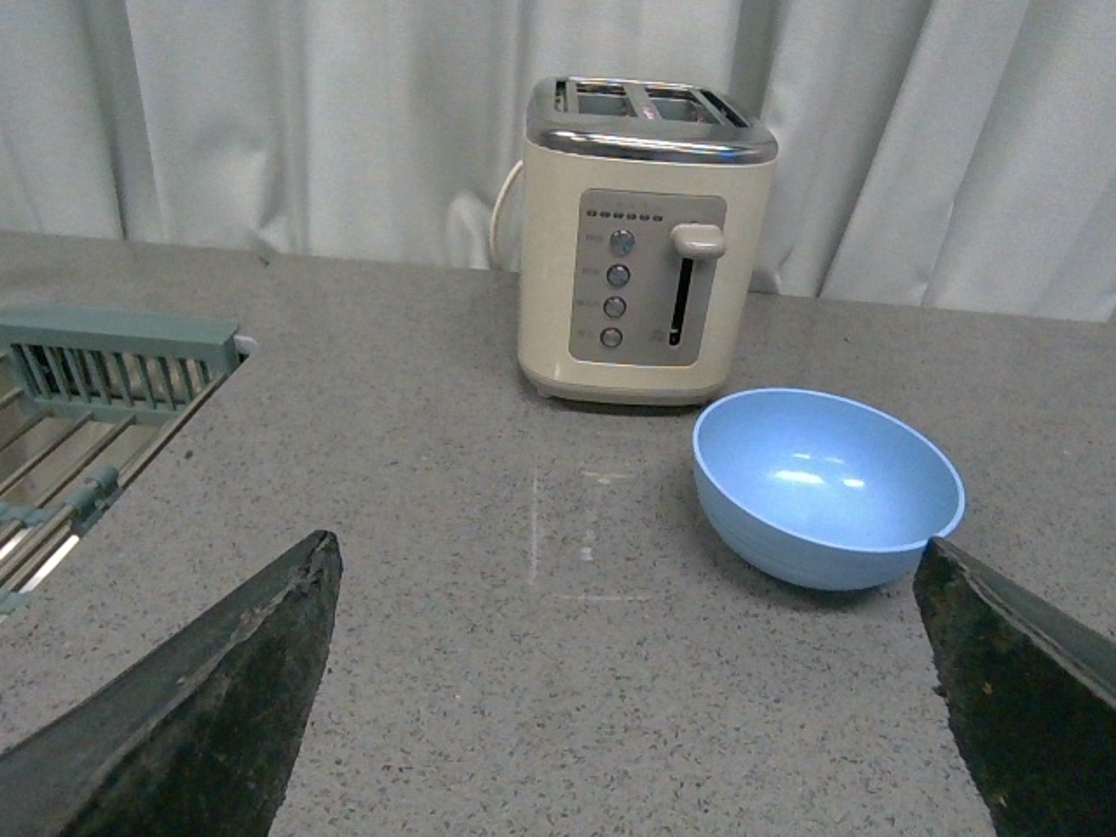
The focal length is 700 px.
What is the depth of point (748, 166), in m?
0.404
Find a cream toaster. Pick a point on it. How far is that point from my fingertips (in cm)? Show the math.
Where the fingertips would meet: at (627, 555), depth ~ 10.2 cm
Cream toaster: at (646, 173), depth ~ 40.0 cm
Forward = object depth - fingertip depth = 40.0 - 10.2 = 29.8 cm
Right of the fingertips ~ 4.1 cm
Down from the fingertips ~ -16.5 cm
Distance = sqrt(forward**2 + right**2 + down**2) = sqrt(29.8**2 + 4.1**2 + (-16.5)**2) = 34.3 cm
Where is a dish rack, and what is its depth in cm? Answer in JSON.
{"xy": [98, 384], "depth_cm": 59.8}
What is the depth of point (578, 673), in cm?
31.1
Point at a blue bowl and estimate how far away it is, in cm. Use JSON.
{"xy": [820, 487], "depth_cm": 42.1}
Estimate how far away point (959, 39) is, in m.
0.556
